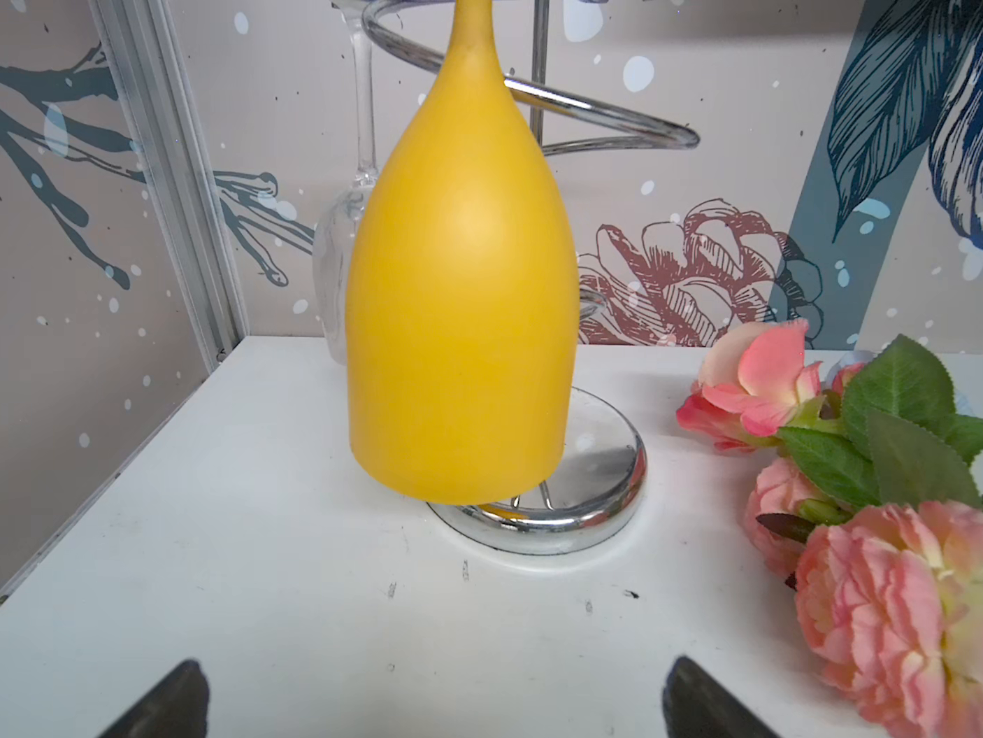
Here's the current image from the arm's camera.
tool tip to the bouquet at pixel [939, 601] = 18.1cm
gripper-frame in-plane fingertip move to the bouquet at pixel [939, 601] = 17.0cm to the right, 3.6cm down
